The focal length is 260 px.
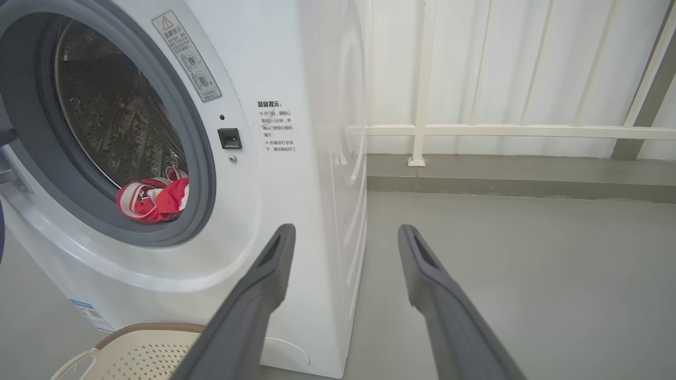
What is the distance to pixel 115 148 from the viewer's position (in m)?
0.584

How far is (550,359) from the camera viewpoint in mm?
510

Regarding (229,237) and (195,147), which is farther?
(229,237)

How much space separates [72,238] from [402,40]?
1.221 metres

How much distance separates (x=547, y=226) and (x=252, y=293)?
110.9 centimetres

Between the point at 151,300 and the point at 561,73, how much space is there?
1.546 metres

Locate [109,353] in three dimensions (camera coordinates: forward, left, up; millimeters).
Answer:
(452, 422, -264)

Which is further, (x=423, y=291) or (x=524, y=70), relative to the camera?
(x=524, y=70)

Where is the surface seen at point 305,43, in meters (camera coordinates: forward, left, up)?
(0.209, 0.027, 0.137)

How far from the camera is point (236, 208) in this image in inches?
13.06

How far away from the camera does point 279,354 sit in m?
0.474

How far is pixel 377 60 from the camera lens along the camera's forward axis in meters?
1.112

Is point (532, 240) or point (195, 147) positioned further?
point (532, 240)

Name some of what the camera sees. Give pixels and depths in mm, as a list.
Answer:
- white railing (422, 129): 1168 mm
- basket (142, 353): 493 mm

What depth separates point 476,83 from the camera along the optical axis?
1.085 m

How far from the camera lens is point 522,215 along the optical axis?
949 mm

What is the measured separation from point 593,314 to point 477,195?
1.986 feet

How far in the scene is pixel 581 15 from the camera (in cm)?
90.4
